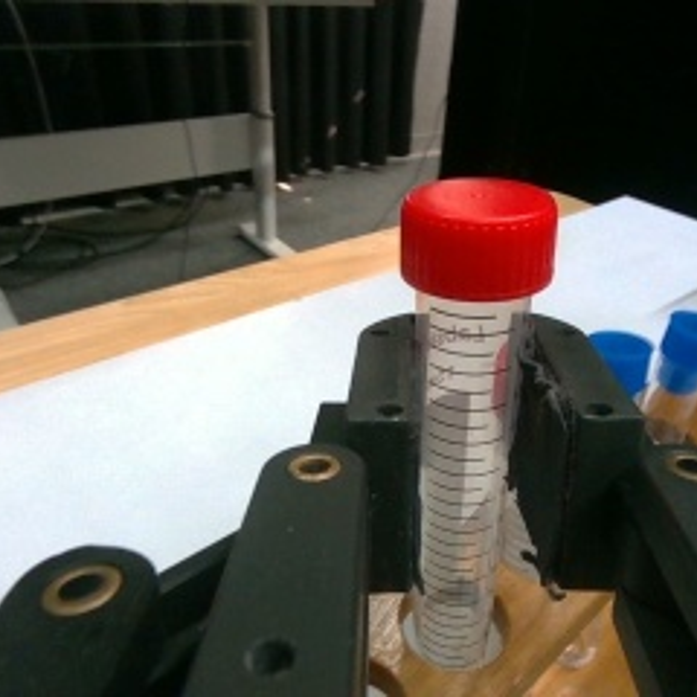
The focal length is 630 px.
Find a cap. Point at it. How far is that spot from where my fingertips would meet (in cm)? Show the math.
Where the fingertips would meet: pixel (464, 386), depth ≈ 11.2 cm
Cap: pixel (477, 222), depth ≈ 7.0 cm
Forward = object depth - fingertip depth = 7.0 - 11.2 = -4.2 cm
Right of the fingertips ≈ -0.3 cm
Down from the fingertips ≈ -2.1 cm
Distance = √(forward² + right² + down²) = √((-4.2)² + (-0.3)² + (-2.1)²) = 4.7 cm
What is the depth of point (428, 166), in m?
2.73
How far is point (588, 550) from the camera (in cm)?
7.9
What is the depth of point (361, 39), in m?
2.29
